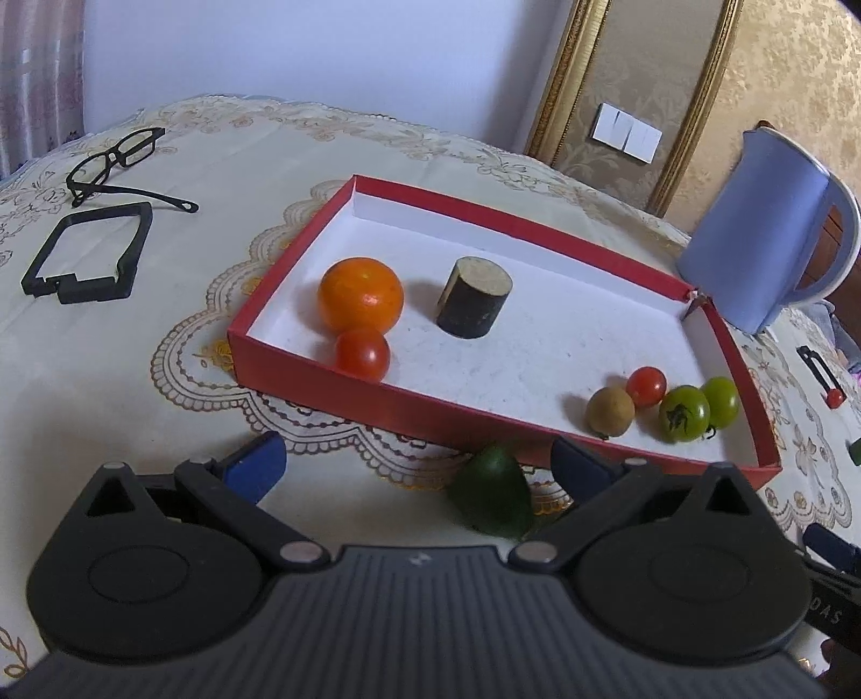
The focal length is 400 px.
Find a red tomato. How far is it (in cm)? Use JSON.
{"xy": [362, 354], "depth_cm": 16.8}
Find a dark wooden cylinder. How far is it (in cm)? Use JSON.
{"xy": [474, 304], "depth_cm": 20.5}
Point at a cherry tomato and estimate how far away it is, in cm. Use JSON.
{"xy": [646, 386], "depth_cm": 20.4}
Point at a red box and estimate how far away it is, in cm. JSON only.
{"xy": [377, 414], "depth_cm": 15.9}
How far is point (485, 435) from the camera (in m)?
0.15
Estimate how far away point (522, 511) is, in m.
0.13
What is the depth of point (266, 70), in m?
0.71
